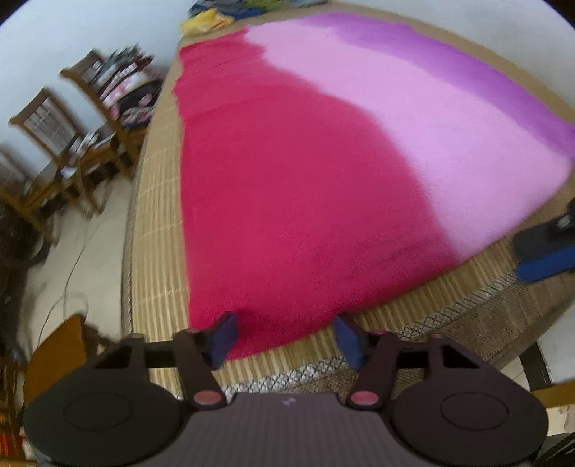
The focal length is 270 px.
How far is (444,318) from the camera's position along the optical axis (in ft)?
0.483

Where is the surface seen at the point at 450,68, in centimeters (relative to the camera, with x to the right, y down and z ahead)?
(28.8, -31.2, 32.3)

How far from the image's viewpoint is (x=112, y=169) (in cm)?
169.5

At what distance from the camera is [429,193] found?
198 millimetres

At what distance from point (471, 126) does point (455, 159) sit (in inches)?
3.17

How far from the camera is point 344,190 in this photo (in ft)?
0.689

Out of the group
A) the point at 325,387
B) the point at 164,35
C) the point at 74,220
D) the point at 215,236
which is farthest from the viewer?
the point at 74,220

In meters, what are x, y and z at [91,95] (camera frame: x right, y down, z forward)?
(-0.932, -0.718, 0.857)

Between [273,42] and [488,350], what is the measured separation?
0.660 metres

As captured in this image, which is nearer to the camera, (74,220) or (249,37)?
(249,37)

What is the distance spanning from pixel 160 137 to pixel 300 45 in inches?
13.87

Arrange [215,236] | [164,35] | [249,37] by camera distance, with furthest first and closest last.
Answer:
1. [164,35]
2. [249,37]
3. [215,236]

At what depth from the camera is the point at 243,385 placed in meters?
0.150

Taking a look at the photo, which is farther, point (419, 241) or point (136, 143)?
point (136, 143)

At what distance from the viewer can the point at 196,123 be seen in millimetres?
307

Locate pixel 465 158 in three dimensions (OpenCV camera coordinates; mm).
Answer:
(178, -87, 212)

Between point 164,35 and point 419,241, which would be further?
point 164,35

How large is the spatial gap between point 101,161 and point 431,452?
1.765 meters

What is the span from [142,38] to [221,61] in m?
1.301

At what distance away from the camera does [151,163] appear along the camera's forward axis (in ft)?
0.950

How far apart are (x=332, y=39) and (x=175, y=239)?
0.529 meters

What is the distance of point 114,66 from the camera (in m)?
0.844

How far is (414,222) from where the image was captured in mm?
186
